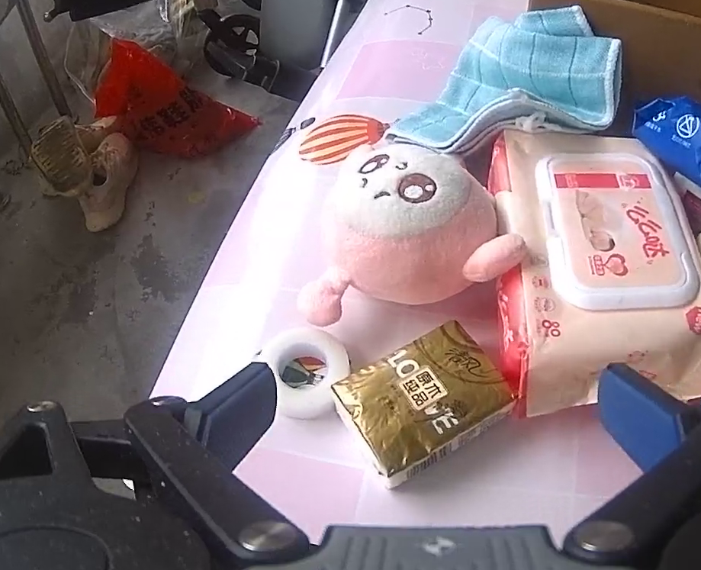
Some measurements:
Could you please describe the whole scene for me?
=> A pink plush toy with a white face lies among everyday items, including a gold tissue pack, a white roll of tape, a large pack of wipes and a folded blue cloth. Two gripper jaws with blue tips reach in from the bottom of the view. To the left, a red plastic bag and some shoes rest on a grey floor.
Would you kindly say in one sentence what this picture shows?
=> The picture shows a gripper reaching towards a soft toy and several household items, with a cluttered floor in the background.
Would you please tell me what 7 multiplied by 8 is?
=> Seven multiplied by eight is 56.
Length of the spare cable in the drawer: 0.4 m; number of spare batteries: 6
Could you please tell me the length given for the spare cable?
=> 0.4 m
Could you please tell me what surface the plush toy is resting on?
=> It is resting on a surface with a pale pink and white checked covering.
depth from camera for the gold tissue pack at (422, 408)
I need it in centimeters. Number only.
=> 25.5
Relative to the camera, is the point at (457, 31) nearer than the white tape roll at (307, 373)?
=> No
